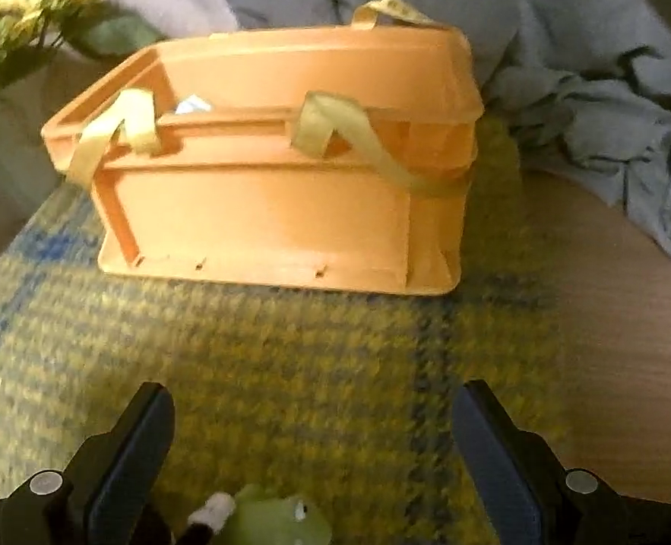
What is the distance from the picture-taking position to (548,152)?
1.483ft

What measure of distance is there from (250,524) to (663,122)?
0.48 m

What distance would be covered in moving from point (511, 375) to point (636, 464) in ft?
0.35

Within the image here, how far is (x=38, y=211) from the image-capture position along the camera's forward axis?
0.43 metres

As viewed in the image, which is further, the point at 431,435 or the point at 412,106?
the point at 412,106

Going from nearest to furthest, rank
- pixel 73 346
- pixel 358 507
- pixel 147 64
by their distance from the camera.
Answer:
pixel 358 507
pixel 73 346
pixel 147 64

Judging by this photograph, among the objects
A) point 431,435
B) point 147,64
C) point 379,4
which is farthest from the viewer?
point 147,64

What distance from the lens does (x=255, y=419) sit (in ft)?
0.89

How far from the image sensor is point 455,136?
0.24m

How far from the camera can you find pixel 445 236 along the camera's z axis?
1.037 ft

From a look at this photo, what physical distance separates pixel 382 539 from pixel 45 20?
0.51 m

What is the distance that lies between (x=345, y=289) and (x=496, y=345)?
11.2 cm

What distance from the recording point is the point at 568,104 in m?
0.41

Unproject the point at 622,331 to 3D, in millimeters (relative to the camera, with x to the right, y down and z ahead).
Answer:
(217, 46, 303)

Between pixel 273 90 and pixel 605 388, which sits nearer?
pixel 605 388

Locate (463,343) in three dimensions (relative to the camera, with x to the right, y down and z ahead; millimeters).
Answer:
(85, 48, 301)

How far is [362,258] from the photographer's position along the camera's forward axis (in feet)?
1.09

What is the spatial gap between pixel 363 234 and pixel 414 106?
0.16 m

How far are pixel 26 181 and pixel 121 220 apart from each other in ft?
0.66

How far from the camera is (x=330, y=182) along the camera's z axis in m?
0.28

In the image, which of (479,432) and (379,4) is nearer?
(479,432)

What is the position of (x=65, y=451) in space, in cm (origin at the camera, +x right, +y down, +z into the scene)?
(-17.2, 11.7, 24.9)

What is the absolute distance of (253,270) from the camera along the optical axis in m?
0.34
